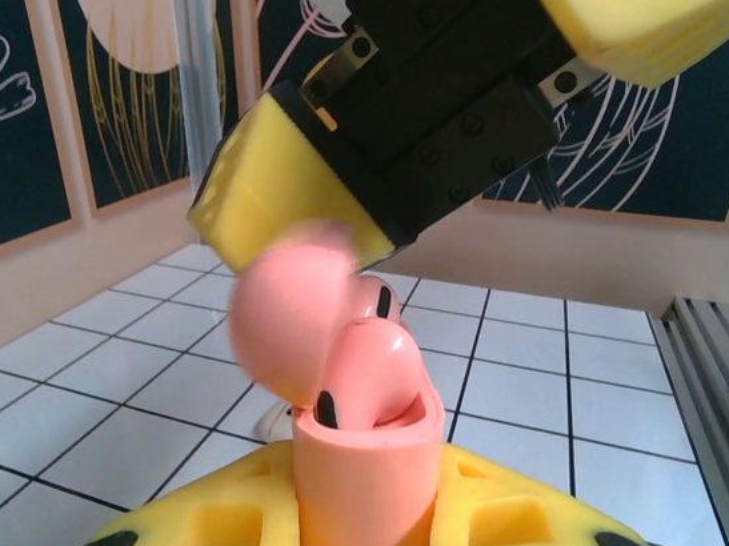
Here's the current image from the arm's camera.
Input: camera to pixel 433,280 distance pls
Give it in centimetres. Round it. Reply in plain English.
Output: Pixel 433,280 has a depth from the camera of 84 centimetres.
Input: distance camera pixel 507,353
Give it in centimetres. Round it. Reply in plain English.
Output: The depth of pixel 507,353 is 59 centimetres.
Input: Depth comparison between pixel 301,53 and pixel 723,173: which is farther? Reply in plain English.
Output: Of the two, pixel 301,53 and pixel 723,173, the farther is pixel 301,53.
Input: What's the additional depth of pixel 393,189 compared with pixel 265,147 in centimetres? Round it. Reply in plain English.
Output: In this image, pixel 393,189 is behind pixel 265,147 by roughly 4 centimetres.
Input: From the camera, how far is pixel 615,321 in centimetres? Round it. Reply in plain English.
Output: In camera coordinates, pixel 615,321 has a depth of 67 centimetres.
